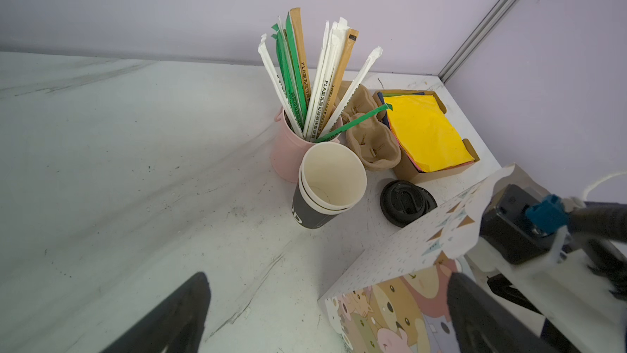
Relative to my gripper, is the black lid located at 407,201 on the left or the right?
To reach the black lid located at 407,201, the hand has to go right.
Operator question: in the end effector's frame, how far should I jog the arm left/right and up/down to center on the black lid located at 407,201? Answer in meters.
The in-plane displacement from the gripper axis to the black lid located at 407,201 amounts to 0.14 meters right and 0.19 meters down.
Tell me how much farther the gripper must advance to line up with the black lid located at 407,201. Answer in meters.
The along-axis distance from the fingertips to the black lid located at 407,201 works out to 0.30 meters.
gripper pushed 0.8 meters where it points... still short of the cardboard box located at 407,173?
no
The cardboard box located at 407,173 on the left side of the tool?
no
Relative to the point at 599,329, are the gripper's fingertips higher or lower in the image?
The gripper's fingertips are higher in the image.
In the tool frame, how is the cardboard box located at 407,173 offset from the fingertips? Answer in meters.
The fingertips will meet the cardboard box located at 407,173 after a gripper-frame move of 0.15 meters right, 0.17 meters down and 0.35 meters forward.
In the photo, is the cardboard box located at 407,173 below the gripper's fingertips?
No.
